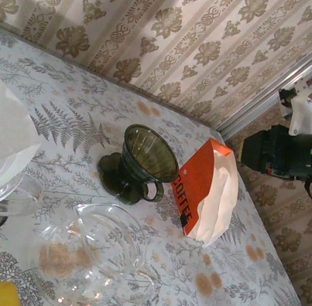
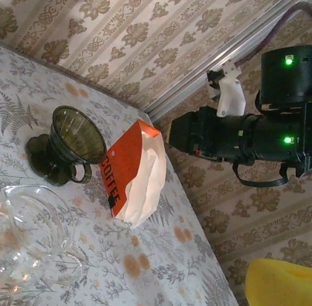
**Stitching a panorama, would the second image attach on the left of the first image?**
No

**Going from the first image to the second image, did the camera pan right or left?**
Right

